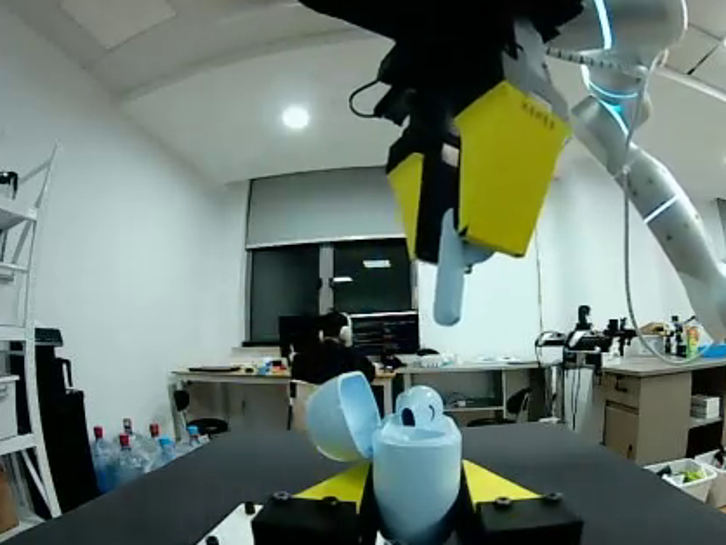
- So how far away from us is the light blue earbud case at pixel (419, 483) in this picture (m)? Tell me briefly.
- I'd estimate 0.08m.
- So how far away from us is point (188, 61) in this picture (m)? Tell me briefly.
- I'd estimate 1.77m.
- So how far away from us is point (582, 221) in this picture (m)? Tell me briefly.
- I'd estimate 2.67m.
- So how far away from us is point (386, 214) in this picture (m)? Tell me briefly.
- I'd estimate 3.20m.
